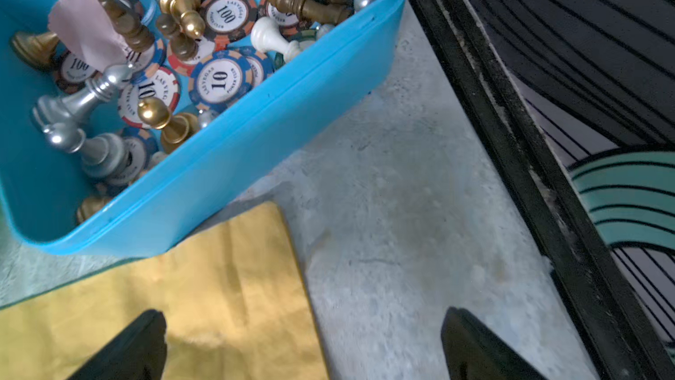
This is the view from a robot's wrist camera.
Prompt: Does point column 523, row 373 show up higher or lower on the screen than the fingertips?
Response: Lower.

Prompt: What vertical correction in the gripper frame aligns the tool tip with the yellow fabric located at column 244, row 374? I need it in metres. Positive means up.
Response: -0.056

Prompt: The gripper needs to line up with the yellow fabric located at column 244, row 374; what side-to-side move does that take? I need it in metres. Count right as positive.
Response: -0.024

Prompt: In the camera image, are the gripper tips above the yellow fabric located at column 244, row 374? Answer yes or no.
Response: Yes.

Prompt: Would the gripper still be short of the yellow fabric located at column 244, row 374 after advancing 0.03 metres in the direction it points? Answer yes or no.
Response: No.

